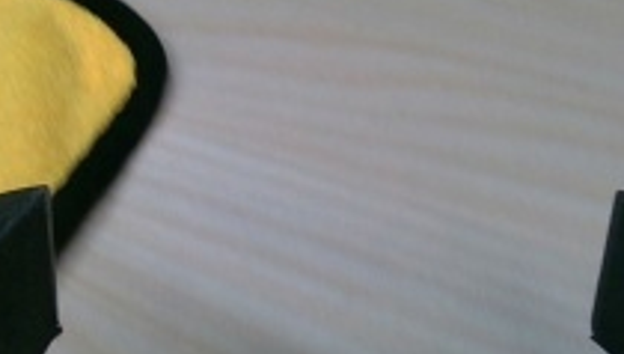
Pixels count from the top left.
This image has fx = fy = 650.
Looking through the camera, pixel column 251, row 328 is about 5.6 in away.
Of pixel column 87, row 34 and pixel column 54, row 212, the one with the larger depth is pixel column 87, row 34.
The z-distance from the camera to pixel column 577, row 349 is 5.4 in.
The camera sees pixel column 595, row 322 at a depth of 4.0 in.
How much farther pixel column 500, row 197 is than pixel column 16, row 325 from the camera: 3.2 in.
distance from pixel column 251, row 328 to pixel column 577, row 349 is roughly 2.7 in
